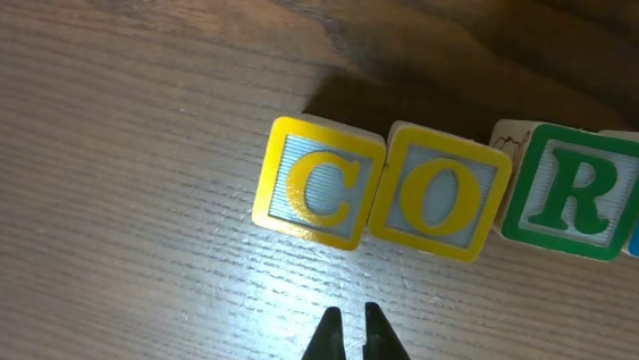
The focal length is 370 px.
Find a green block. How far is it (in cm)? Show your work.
Pixel: (585, 172)
Edges: (555, 249), (579, 131)
Apparent span = √((579 − 555)² + (249 − 131)²) = 120 px
Real span ≈ 2.9 cm
Depth = focal length × real span / apparent span = 370 × 2.9 / 120 = 8.9 cm
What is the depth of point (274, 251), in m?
0.132
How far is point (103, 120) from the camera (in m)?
0.128
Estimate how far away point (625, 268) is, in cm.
12.1
